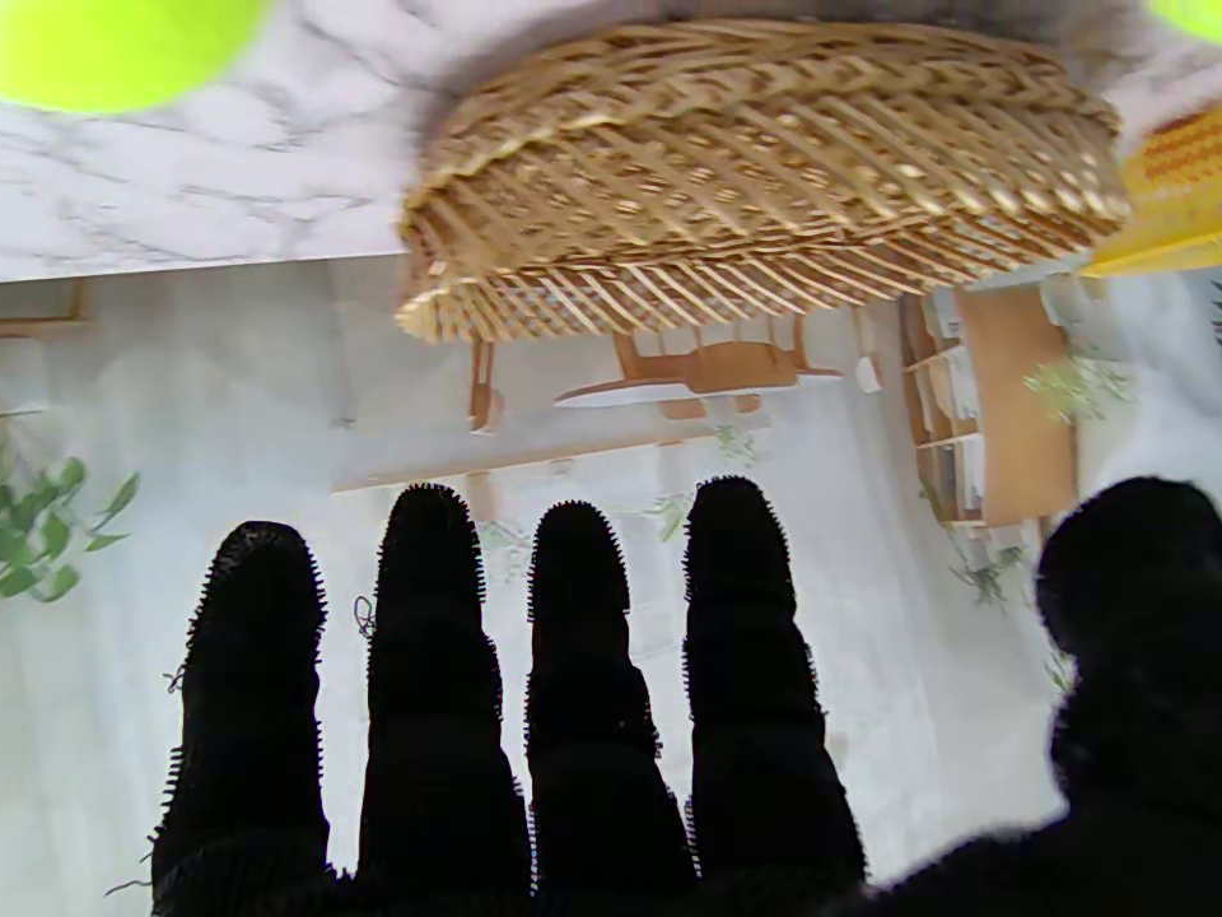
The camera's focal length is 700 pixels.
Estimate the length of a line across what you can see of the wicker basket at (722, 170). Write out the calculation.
Real span ≈ 25.2 cm
Opposite edges: (407, 199), (1115, 134)
Span in the image = √((1115 − 407)² + (199 − 134)²) = 711 px
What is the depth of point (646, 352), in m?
0.761
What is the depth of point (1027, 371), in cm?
102.5
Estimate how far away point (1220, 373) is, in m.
1.055
